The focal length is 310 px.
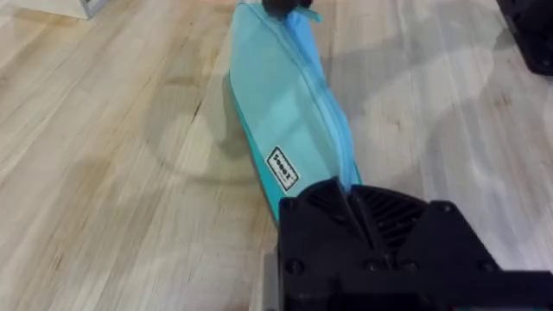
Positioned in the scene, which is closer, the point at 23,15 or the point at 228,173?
the point at 228,173

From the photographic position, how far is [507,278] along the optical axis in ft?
0.309

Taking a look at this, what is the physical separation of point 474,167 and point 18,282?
1.299 ft

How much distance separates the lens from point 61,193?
0.888 ft

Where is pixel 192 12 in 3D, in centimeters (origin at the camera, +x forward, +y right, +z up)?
(42.9, -11.2, 19.9)

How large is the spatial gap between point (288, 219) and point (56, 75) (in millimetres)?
352

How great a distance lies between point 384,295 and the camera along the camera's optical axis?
9.0cm

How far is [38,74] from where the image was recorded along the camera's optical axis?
1.150 ft

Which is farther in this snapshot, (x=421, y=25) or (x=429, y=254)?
(x=421, y=25)

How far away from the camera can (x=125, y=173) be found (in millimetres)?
284

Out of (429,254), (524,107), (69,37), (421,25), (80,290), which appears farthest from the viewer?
(421,25)

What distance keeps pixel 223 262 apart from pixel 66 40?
1.124ft

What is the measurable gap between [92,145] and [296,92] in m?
0.212

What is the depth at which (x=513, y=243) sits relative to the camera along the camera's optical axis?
0.858ft

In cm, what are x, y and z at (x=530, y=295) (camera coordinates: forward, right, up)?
(9.2, 7.5, -4.0)

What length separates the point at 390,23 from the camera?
43.5cm

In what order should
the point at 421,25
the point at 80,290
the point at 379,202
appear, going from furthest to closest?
the point at 421,25 > the point at 80,290 > the point at 379,202

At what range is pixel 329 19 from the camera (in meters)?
0.434

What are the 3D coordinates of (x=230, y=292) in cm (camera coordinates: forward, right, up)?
(23.1, -3.2, -9.8)

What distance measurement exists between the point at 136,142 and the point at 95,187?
54mm

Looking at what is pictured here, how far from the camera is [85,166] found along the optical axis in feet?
0.940

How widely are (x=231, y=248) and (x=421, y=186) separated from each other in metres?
0.180
